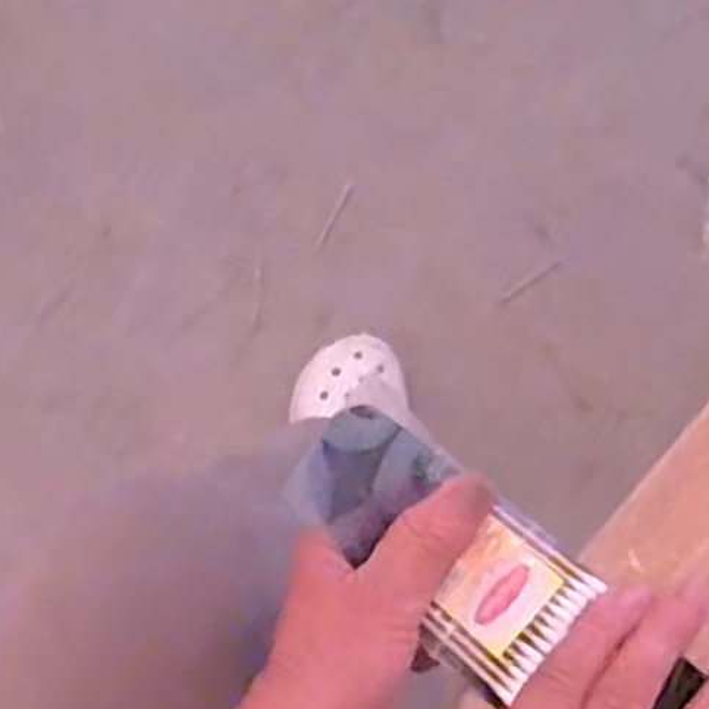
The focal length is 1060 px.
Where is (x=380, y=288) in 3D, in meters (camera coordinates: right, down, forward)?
(0.025, -0.061, 1.000)

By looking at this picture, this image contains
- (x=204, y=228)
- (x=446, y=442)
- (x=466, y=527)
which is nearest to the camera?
(x=466, y=527)

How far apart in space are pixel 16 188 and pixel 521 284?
48.7 cm

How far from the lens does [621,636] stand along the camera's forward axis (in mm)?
381

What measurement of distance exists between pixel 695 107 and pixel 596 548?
0.784m

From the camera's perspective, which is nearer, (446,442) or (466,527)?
(466,527)

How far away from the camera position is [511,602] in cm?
39.4

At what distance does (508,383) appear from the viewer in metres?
0.951

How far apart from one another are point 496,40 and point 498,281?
0.921ft

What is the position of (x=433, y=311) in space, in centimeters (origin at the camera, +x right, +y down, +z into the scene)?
(7.4, -3.9, 99.5)

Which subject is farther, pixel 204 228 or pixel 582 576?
pixel 204 228

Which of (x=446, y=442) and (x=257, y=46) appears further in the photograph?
(x=257, y=46)

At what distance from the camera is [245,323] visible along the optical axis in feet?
3.222

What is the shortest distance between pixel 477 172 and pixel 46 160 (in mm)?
419

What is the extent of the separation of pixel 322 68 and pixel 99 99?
0.224 m

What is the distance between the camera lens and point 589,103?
3.592 ft

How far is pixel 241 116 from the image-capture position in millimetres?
1068

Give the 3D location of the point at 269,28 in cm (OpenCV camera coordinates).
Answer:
(-8.7, -33.3, 110.9)

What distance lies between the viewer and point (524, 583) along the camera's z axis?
1.301 ft

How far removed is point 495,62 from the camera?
3.663 ft

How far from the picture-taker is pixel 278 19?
111.4cm

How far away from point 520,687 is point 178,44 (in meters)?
0.874

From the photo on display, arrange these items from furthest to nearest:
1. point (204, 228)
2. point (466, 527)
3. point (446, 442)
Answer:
point (204, 228) → point (446, 442) → point (466, 527)
